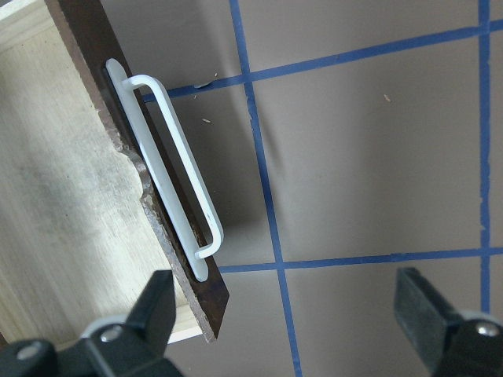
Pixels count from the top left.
[request] How far into the scene is the handle at pixel (124, 86), counting from the camera?
[reply] The distance between the lens and the handle at pixel (124, 86) is 0.302 m.
[request] How long does the handle at pixel (124, 86) measure from end to end?
[reply] The physical length of the handle at pixel (124, 86) comes to roughly 0.162 m.
[request] Let's figure out how wide the handle at pixel (124, 86) is.
[reply] The handle at pixel (124, 86) is approximately 0.037 m in width.
